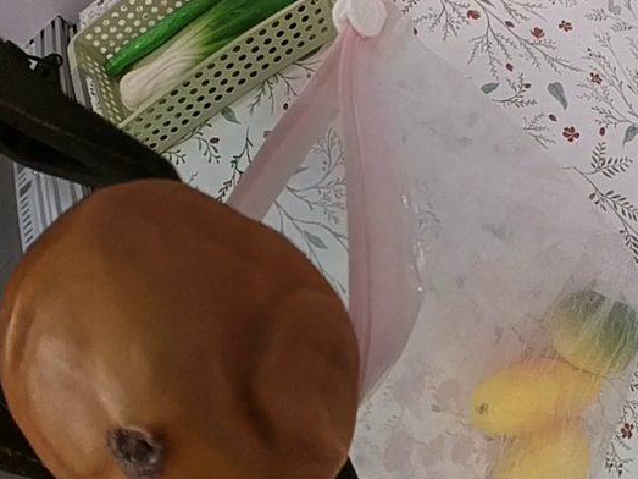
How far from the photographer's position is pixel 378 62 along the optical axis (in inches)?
15.82

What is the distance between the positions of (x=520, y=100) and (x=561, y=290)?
185 mm

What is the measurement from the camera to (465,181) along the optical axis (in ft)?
1.153

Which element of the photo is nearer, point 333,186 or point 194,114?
point 333,186

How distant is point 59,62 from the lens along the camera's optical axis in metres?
0.542

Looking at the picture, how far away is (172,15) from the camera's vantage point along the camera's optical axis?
0.465 m

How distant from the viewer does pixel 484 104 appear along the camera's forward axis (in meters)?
0.367

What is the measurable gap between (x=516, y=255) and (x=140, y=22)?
52.2 centimetres

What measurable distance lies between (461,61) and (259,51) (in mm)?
206

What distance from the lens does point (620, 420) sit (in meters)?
0.271

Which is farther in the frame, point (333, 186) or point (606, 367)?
point (333, 186)

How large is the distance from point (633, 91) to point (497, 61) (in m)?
0.157

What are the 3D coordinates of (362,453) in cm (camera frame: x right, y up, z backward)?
(3.6, -17.4, -30.7)

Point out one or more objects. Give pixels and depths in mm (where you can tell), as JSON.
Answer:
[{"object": "bag", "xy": [491, 185], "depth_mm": 344}, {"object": "green-yellow fruit", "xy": [597, 329], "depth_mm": 289}, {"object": "lemon", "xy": [527, 394], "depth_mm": 278}, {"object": "zipper", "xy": [366, 221]}]

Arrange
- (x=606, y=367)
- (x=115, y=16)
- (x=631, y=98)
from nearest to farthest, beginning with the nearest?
1. (x=606, y=367)
2. (x=631, y=98)
3. (x=115, y=16)

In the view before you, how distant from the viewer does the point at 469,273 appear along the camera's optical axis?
1.088 feet

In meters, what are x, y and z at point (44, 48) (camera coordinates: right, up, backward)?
(-0.494, 0.343, -0.580)

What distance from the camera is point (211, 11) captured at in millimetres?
398
